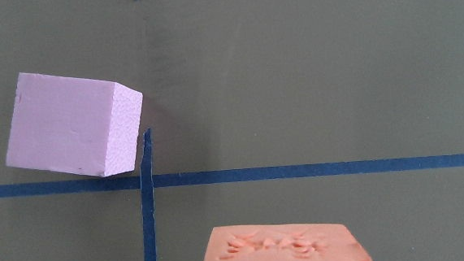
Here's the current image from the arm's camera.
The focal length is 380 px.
Not the length, the width: how wide is the pink block (centimeters)?

8.2

What depth does the camera see the pink block at (centimeters)?

23.5

